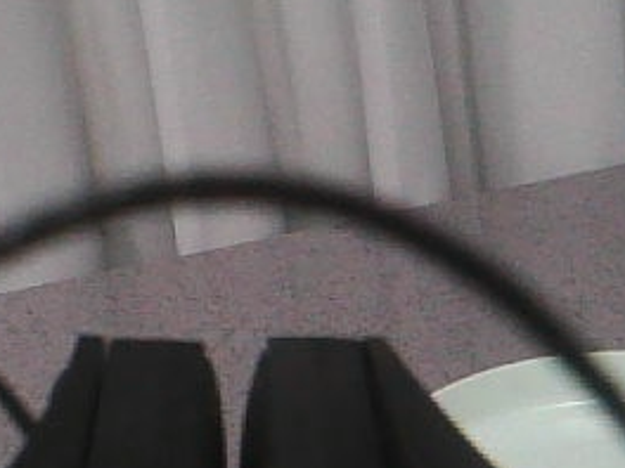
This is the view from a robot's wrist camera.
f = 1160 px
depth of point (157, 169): 0.749 m
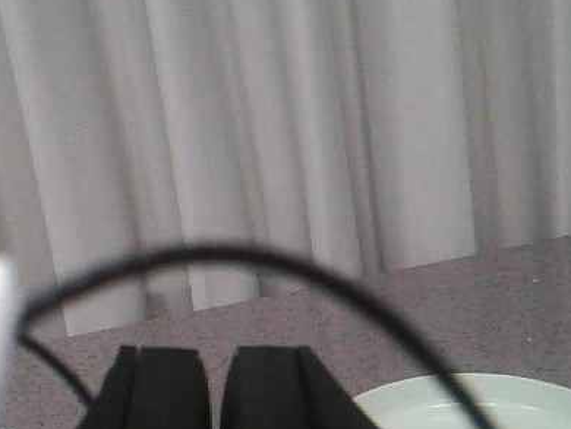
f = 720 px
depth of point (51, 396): 0.596 m
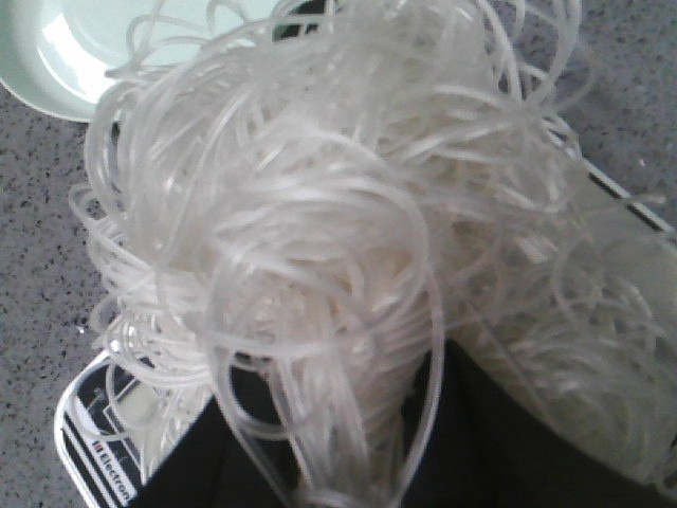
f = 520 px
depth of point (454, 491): 0.074 m
